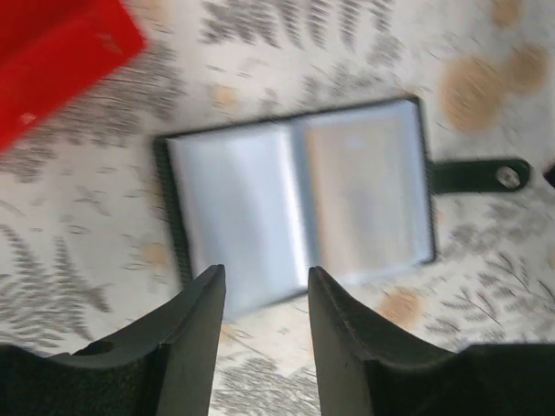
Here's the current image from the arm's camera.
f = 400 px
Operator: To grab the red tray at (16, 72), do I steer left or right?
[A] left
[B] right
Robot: A
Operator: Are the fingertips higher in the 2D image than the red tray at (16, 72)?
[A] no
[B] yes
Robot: A
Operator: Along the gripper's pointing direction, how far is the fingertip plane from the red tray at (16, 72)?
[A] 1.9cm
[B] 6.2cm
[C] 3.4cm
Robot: B
